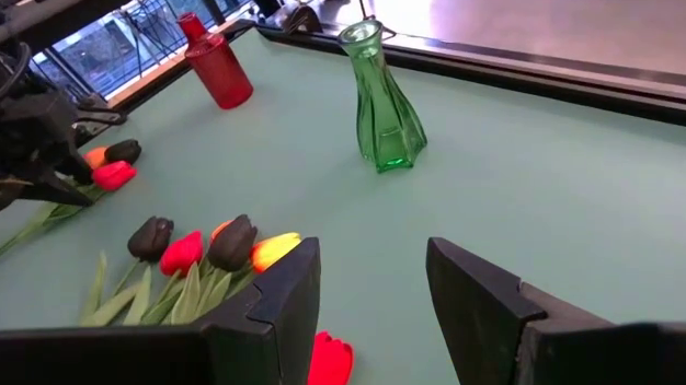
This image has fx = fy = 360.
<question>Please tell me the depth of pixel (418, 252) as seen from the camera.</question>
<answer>about 27.5 cm</answer>
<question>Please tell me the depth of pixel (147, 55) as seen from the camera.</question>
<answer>about 301.7 cm</answer>
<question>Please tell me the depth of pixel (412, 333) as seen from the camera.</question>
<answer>about 23.6 cm</answer>
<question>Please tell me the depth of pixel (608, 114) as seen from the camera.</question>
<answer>about 30.1 cm</answer>
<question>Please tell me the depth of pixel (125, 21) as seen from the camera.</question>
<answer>about 283.8 cm</answer>
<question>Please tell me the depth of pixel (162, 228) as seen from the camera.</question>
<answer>about 35.7 cm</answer>
